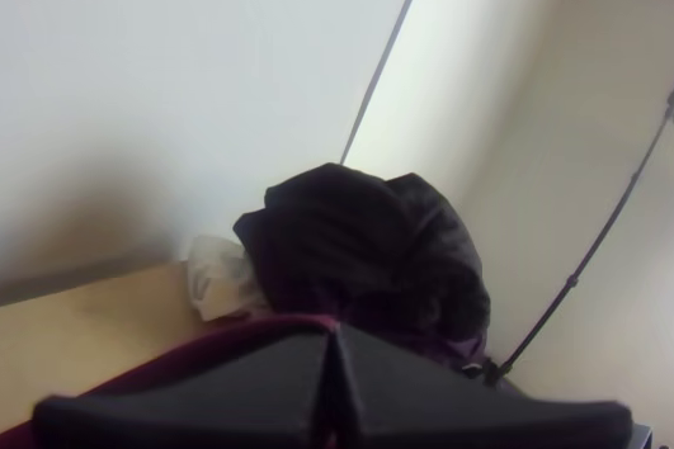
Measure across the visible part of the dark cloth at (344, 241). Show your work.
Actual span ≈ 27.5 cm
Endpoints: (252, 212), (484, 286)
Apparent span = √((484 - 252)² + (286 - 212)²) = 244 px
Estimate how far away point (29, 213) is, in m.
0.478
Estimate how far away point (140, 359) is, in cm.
41.3
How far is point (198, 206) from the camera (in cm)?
71.3
